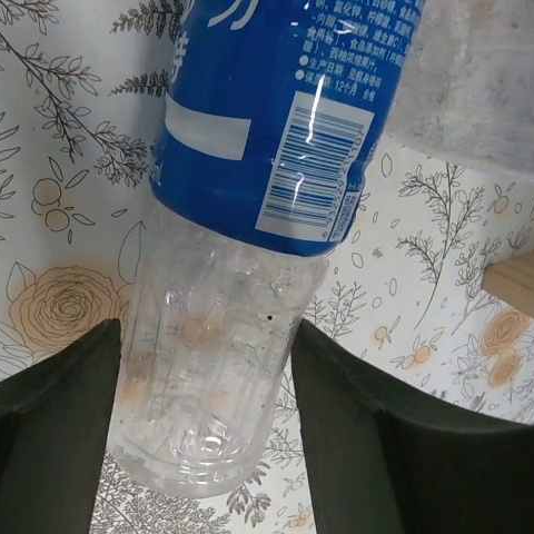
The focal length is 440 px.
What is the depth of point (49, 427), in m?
0.08
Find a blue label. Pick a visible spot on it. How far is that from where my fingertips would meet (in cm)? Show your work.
Where the fingertips would meet: pixel (205, 328), depth ≈ 14.9 cm
Blue label: pixel (284, 83), depth ≈ 9.6 cm
Forward = object depth − fingertip depth = 9.6 − 14.9 = -5.3 cm
Right of the fingertips ≈ 1.8 cm
Down from the fingertips ≈ -6.0 cm
Total distance = √(forward² + right² + down²) = √((-5.3)² + 1.8² + (-6.0)²) = 8.2 cm
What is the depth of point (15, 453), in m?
0.07
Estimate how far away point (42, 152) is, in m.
0.14
